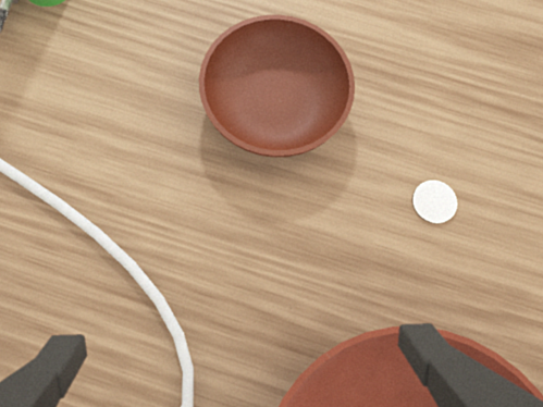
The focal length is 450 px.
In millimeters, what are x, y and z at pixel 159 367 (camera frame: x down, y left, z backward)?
(86, 59, -229)

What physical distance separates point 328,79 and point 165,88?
0.10 meters

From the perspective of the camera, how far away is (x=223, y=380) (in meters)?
0.23

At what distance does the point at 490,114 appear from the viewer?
0.28 meters

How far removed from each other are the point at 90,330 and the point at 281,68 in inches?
7.41

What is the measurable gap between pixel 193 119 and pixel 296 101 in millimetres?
63

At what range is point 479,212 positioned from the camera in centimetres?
26.7

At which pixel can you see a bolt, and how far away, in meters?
(4, 7), 0.269 meters

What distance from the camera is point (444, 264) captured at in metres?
0.26

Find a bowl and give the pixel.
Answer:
(276, 85)

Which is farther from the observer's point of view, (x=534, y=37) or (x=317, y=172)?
(x=534, y=37)

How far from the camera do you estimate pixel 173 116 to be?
267 mm

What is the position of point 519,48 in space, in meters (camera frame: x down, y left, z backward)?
(-0.099, -0.159, -0.299)

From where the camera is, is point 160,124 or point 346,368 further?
point 160,124

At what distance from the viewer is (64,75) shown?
0.27 meters

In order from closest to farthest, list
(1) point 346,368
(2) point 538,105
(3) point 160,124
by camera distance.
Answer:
(1) point 346,368
(3) point 160,124
(2) point 538,105

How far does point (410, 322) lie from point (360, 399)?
0.163 feet

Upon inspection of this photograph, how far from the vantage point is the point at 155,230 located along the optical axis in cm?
24.8

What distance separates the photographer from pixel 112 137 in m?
0.26

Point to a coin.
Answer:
(434, 201)
